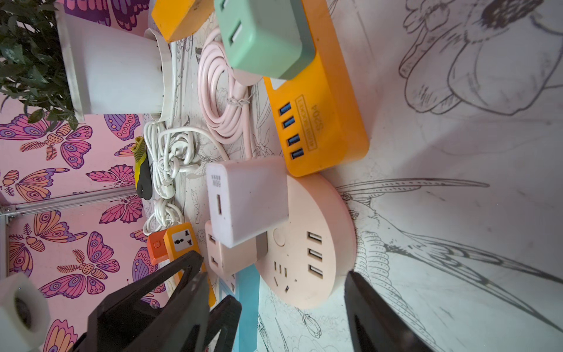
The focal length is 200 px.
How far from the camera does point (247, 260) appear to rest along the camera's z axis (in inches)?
6.60

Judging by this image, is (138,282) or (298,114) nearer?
(298,114)

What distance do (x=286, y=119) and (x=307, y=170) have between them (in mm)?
38

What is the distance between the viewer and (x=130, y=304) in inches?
6.45

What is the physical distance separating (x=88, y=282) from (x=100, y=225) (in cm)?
19.9

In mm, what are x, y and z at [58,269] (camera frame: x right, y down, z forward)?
(-738, 309, 670)

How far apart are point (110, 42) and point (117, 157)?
0.557 metres

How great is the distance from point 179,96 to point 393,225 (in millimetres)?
386

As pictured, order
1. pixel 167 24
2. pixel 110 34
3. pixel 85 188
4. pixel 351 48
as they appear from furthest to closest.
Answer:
pixel 85 188
pixel 110 34
pixel 167 24
pixel 351 48

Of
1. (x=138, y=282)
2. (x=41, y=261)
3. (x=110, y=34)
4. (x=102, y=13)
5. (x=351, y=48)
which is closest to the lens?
(x=351, y=48)

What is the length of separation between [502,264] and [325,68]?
5.02 inches

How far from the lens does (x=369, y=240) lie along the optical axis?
14.1cm

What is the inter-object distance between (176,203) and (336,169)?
1.448ft

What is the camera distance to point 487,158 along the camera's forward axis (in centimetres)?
9.3

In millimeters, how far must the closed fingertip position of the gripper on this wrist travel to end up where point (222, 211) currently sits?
54

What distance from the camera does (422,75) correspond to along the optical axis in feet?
0.349

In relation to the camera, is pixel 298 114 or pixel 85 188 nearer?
pixel 298 114

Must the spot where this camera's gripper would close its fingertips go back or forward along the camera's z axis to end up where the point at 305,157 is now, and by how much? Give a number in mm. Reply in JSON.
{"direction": "forward", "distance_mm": 39}

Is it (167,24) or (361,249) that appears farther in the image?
(167,24)

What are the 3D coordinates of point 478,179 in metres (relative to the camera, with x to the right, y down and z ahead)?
(0.098, 0.003, 0.096)

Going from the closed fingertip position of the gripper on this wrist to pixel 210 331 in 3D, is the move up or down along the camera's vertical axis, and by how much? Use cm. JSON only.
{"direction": "down", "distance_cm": 4.4}

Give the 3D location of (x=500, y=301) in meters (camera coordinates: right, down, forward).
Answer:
(0.109, 0.059, 0.096)

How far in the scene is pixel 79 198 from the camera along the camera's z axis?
78.7 cm

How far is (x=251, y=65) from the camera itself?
0.104 m

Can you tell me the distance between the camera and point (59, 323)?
61.0 cm

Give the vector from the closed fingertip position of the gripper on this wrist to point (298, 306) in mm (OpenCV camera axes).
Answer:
(17, 53, 68)

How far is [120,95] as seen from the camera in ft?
1.133
